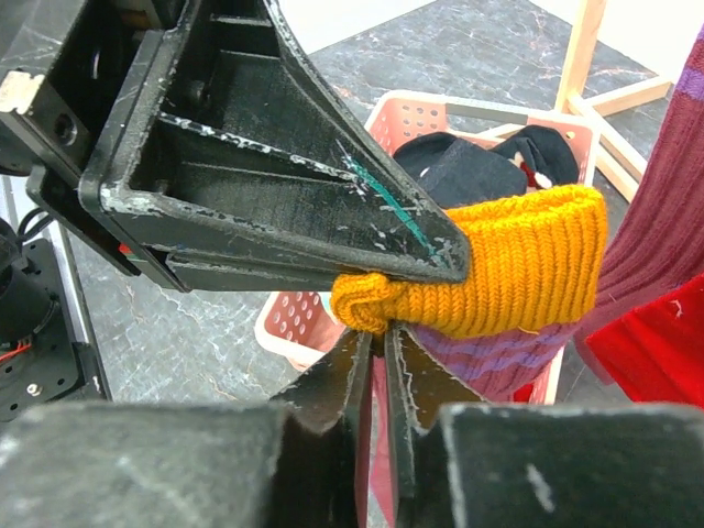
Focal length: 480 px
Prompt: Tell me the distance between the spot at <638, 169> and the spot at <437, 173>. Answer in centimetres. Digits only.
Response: 19.3

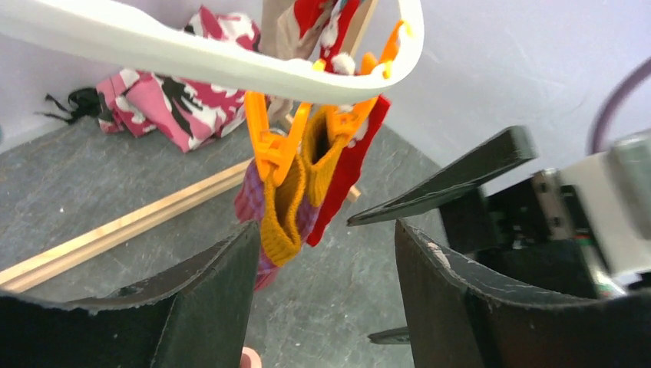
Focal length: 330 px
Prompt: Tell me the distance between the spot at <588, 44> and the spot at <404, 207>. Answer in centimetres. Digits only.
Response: 48.7

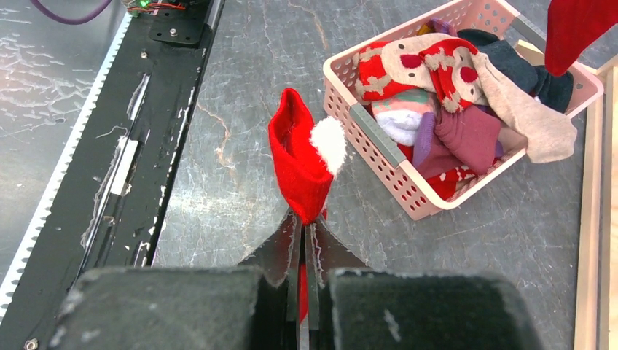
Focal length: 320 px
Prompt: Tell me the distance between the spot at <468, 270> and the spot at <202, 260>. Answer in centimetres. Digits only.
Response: 30.1

